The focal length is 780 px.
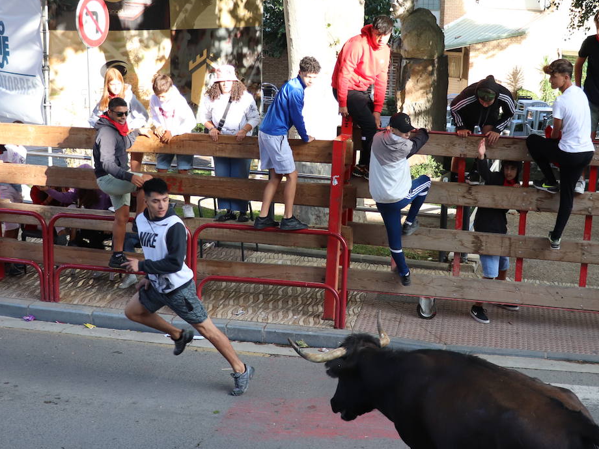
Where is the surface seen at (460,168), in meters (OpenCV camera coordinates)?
(1.75, -0.61, 8.41)

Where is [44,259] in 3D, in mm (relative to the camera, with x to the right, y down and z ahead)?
(-2824, 387, 8727)

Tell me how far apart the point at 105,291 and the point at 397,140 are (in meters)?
3.99

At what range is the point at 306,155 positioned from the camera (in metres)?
8.30

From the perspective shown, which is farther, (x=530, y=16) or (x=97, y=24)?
(x=530, y=16)

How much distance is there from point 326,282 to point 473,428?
14.2 feet

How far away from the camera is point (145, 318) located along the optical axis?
21.9 ft

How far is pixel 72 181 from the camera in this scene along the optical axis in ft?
29.2

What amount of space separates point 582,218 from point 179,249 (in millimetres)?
9905

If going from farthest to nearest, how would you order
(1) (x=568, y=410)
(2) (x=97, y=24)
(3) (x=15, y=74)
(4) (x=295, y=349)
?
1. (3) (x=15, y=74)
2. (2) (x=97, y=24)
3. (4) (x=295, y=349)
4. (1) (x=568, y=410)

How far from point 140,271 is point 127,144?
8.33ft

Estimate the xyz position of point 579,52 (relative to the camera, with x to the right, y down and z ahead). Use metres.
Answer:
(3.19, -1.96, 8.80)

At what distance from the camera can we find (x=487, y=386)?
13.8 feet

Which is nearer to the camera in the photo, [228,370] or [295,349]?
[295,349]

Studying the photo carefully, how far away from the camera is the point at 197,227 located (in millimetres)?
8197

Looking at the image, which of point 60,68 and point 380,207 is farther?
point 60,68

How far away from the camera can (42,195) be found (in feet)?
32.7

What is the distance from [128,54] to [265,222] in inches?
305

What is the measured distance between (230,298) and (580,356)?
3853mm

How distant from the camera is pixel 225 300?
891 centimetres

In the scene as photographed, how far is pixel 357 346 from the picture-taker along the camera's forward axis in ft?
16.3

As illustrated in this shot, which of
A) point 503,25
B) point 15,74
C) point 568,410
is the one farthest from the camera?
point 503,25

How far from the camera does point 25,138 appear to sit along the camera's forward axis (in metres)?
8.99
